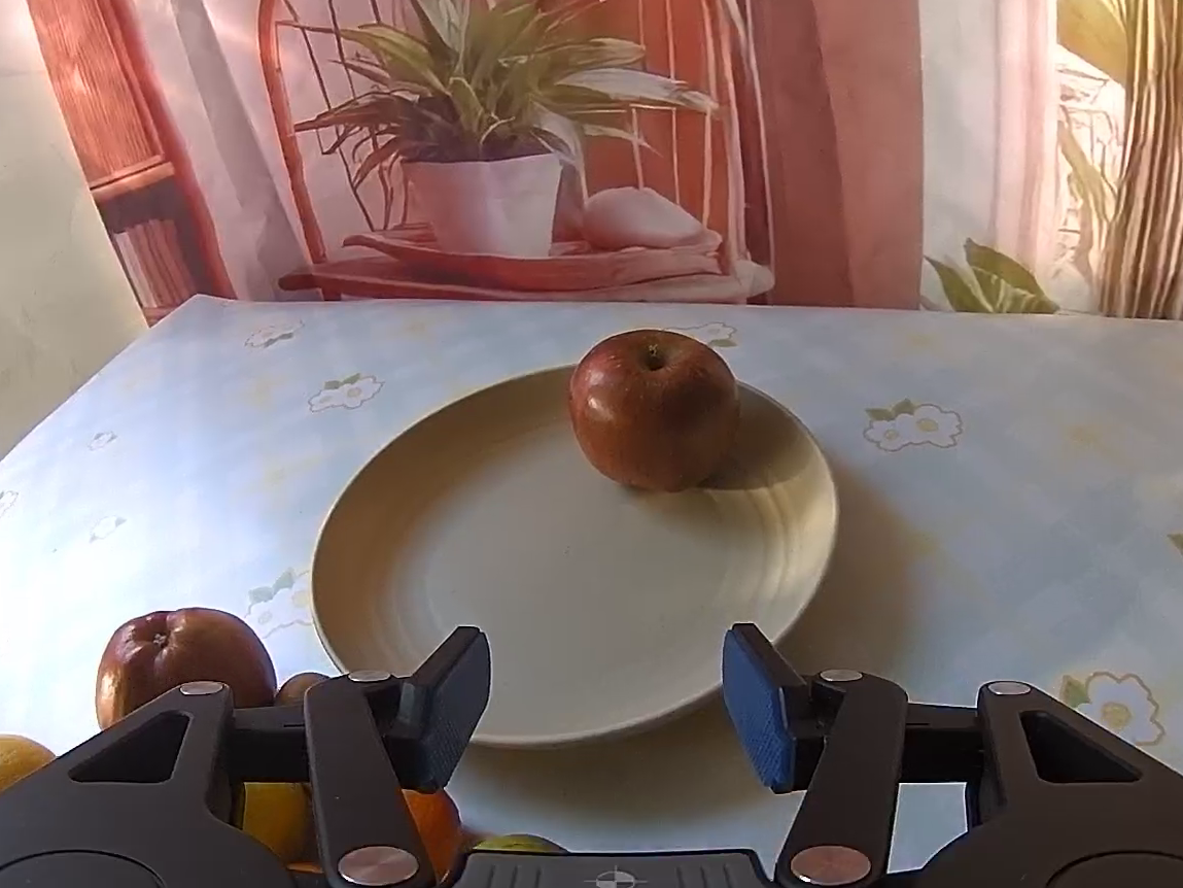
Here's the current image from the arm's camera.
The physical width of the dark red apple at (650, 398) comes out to 6.7cm.
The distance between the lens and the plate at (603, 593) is 28.9cm.
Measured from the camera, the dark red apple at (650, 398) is 29.5cm away.
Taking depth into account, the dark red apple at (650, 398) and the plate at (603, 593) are 7.6cm apart.
